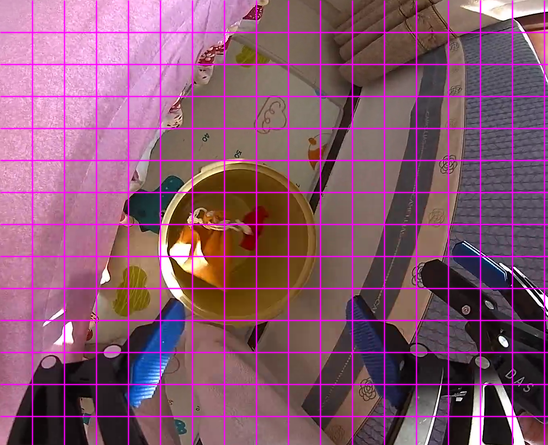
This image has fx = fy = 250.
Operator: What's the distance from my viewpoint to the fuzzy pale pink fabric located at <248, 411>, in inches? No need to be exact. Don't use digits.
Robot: eleven inches
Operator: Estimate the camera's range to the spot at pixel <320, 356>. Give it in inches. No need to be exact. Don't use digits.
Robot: seventeen inches
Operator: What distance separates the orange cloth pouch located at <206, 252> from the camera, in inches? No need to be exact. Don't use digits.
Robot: fourteen inches
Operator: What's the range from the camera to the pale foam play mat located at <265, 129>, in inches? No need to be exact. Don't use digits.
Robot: twenty-seven inches
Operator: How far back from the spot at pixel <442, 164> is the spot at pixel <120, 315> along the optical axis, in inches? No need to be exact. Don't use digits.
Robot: eight inches
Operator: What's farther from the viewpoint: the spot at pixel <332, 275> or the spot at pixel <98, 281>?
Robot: the spot at pixel <332, 275>
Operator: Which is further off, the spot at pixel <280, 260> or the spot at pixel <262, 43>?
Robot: the spot at pixel <262, 43>
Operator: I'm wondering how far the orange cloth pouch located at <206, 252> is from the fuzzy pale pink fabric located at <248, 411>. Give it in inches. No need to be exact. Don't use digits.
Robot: ten inches
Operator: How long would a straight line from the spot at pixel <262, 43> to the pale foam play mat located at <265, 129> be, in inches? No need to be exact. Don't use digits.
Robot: thirteen inches
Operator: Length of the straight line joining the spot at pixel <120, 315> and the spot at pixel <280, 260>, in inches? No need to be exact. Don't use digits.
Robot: eighteen inches
